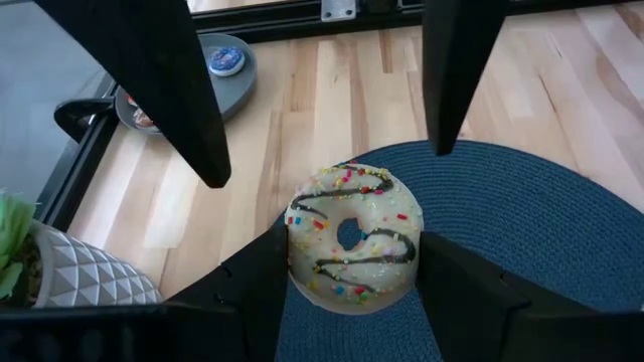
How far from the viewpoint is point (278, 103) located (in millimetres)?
418

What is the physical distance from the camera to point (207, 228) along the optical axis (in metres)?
0.335

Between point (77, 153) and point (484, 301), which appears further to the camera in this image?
point (77, 153)

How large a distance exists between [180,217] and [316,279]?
29.4 cm

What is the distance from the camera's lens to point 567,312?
56 mm

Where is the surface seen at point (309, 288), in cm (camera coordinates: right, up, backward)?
(-0.5, -3.1, -9.7)

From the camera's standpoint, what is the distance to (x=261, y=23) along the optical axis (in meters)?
0.503

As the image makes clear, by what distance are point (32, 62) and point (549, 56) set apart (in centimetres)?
294.6

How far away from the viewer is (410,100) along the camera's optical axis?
391mm

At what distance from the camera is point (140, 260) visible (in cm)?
32.6

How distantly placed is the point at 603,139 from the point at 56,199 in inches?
23.10

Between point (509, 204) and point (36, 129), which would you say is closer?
point (509, 204)

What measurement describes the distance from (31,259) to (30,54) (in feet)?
9.574

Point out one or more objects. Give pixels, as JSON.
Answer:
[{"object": "cream donut", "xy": [350, 236]}]

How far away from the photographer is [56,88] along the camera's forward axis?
2.001 metres

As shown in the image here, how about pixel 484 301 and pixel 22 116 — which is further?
pixel 22 116

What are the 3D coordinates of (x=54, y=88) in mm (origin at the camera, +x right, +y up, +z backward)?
(-1677, 593, -2004)

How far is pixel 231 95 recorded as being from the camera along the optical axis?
16.91 inches
